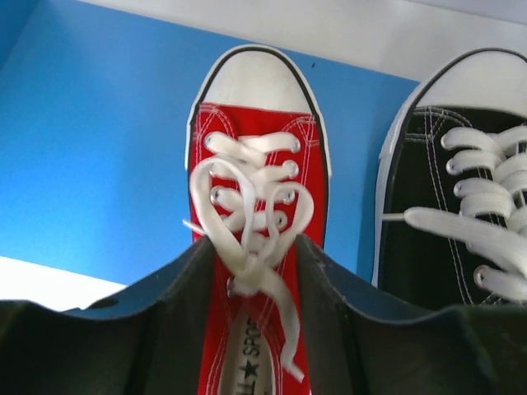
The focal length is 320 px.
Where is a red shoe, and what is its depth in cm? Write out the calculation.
Location: (257, 146)
Edge pixels: (192, 220), (325, 220)
Span in pixels = 325 − 192 = 133 px
Actual span ≈ 7.0 cm
Depth = focal length × actual span ÷ span in pixels = 320 × 7.0 ÷ 133 = 16.8 cm
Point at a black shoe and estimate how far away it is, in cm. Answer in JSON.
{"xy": [450, 243], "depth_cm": 15.6}
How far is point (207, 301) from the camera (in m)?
0.125
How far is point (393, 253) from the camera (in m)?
0.182
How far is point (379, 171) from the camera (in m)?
0.218
